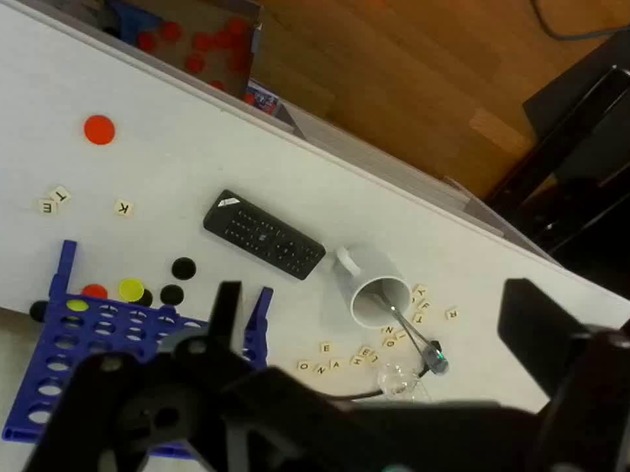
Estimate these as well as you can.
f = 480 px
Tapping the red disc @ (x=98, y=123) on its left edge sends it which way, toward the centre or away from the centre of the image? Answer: toward the centre
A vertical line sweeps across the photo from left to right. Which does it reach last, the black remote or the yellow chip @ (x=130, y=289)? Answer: the black remote
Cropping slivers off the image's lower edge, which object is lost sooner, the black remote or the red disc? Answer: the black remote
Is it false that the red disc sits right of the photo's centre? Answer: yes
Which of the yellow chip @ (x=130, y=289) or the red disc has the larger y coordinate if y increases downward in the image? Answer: the yellow chip
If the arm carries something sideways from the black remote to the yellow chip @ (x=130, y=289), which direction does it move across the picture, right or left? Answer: left
